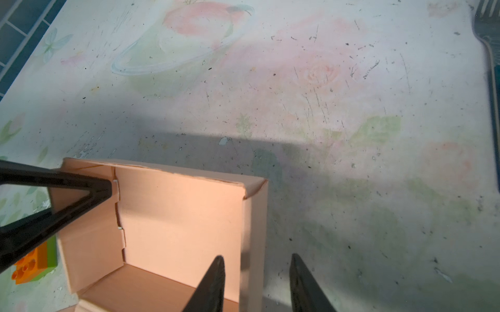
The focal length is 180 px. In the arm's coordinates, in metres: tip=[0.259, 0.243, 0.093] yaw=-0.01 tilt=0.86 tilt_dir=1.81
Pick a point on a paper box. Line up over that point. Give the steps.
Paper box: pixel (139, 249)
Spot straight below the gripper: (252, 264)
Error right in the picture: about -0.129 m
Error up in the picture: about 0.002 m
Picture right, in the arm's axes = (cos(yaw), sin(yaw)) = (cos(-0.01), sin(-0.01)) = (1.000, -0.010)
Picture up, in the arm's axes = (-sin(yaw), cos(yaw)) = (0.010, 1.000)
Move = error right * picture right + error up * picture up = -0.129 * (1.000, -0.010) + 0.002 * (0.010, 1.000) = (-0.129, 0.003) m
Target = tip + move = (0.259, 0.243) + (-0.129, 0.003) = (0.130, 0.246) m
Distance to move = sqrt((-0.129)^2 + 0.003^2) = 0.129 m
Already lined up (within 0.02 m)? 0.129 >= 0.02, so no
